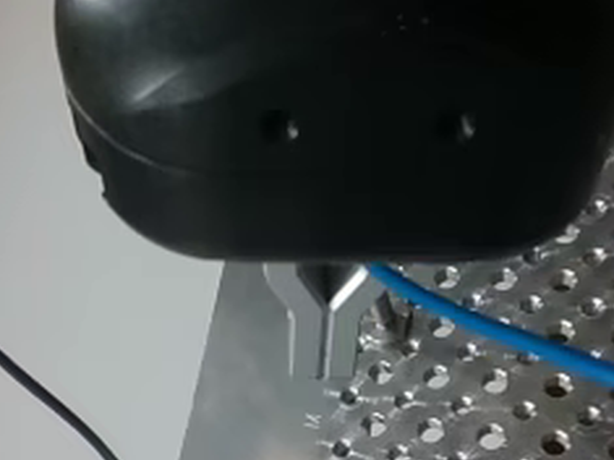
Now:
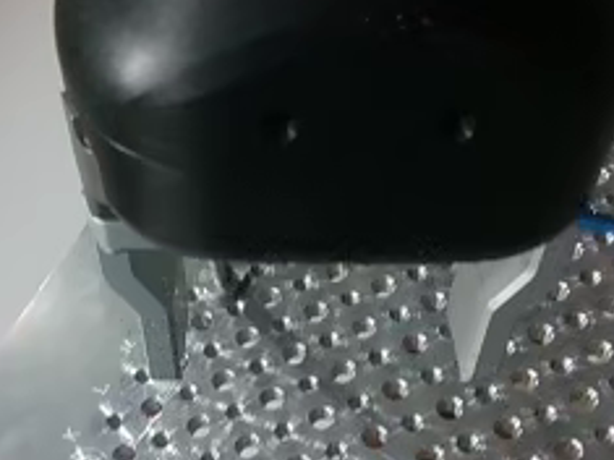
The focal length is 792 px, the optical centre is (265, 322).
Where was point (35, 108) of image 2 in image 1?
[24, 146]
